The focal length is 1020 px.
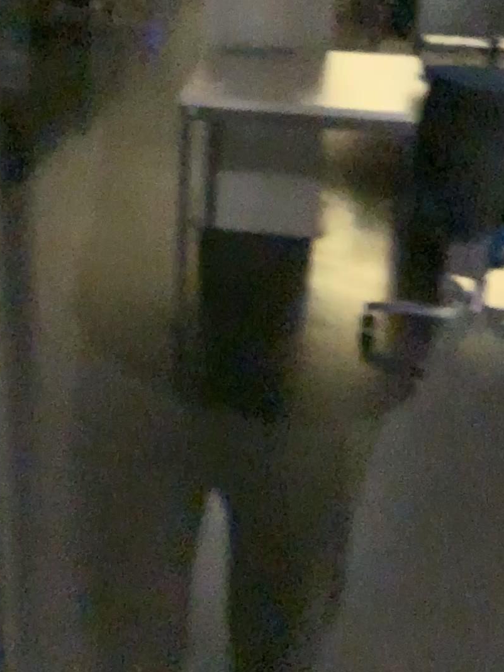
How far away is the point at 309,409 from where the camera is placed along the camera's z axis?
1012mm

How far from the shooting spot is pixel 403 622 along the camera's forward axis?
207cm

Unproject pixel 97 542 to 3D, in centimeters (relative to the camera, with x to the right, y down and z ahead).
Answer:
(-33, 44, 220)

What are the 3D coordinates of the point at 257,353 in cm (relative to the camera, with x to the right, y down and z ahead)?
(1, 2, 100)

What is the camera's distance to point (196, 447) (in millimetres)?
1075

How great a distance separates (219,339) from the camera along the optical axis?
3.34ft

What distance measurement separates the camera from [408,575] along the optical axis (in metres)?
2.20

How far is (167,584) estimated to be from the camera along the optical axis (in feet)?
4.65

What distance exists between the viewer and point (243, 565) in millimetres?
1931

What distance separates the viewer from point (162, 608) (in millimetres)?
1776

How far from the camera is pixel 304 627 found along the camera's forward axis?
1157 millimetres
